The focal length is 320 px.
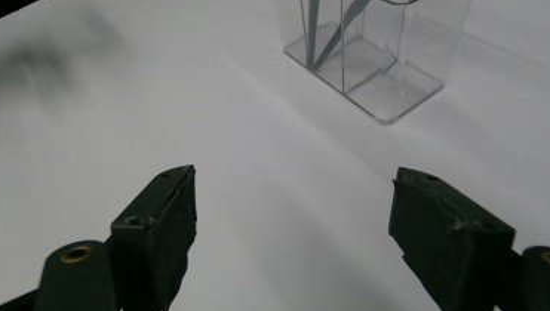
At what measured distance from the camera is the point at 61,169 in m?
0.260

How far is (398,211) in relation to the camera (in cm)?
9.5

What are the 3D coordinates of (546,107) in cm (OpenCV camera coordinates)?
(17.4, -3.1, 21.3)

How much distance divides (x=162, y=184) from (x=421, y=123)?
7.45 inches

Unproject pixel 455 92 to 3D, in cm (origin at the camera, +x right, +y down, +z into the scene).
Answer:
(12.7, -4.4, 23.2)

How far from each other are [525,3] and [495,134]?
151mm

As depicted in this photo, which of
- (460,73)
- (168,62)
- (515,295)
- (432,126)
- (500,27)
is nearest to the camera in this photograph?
(515,295)

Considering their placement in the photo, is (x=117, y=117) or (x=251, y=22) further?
(x=251, y=22)

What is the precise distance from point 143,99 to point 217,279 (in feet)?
0.617

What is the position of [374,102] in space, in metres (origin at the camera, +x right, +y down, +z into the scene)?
(0.067, -0.036, 0.221)

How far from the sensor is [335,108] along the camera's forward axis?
0.242 metres

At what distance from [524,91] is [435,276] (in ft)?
0.680

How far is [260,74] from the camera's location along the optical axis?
28.2 centimetres

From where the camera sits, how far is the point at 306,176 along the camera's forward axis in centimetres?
21.1

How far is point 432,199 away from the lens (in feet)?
0.262

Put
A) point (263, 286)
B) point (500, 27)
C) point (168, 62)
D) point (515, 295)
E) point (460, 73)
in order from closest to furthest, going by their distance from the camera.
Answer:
point (515, 295), point (263, 286), point (460, 73), point (500, 27), point (168, 62)

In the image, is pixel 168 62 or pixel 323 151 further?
pixel 168 62

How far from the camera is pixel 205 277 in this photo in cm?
18.3

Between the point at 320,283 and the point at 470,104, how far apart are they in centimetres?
15.9

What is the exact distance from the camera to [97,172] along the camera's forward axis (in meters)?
0.250

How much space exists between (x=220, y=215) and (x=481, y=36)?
246mm

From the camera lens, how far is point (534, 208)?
17.6 cm

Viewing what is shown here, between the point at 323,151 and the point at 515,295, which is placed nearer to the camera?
the point at 515,295
